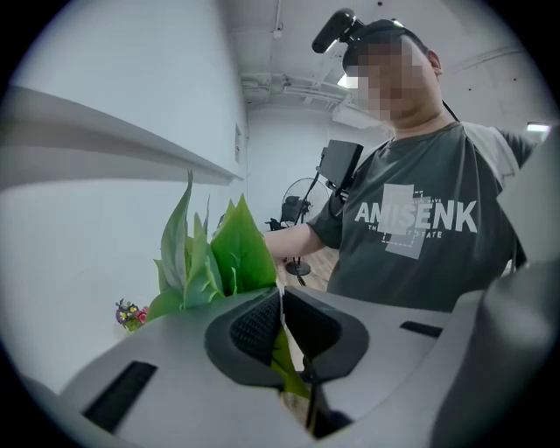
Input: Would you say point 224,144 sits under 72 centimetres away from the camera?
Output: Nope
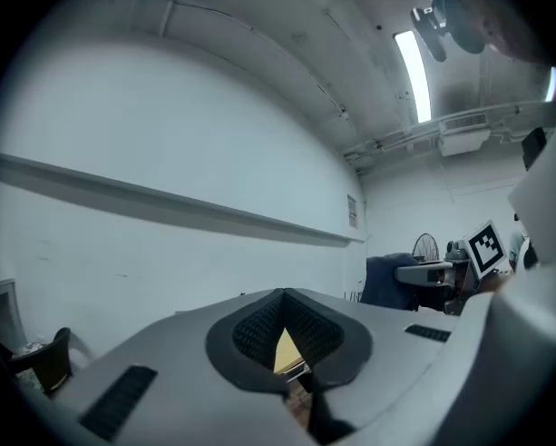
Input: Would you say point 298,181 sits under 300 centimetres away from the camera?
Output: Yep
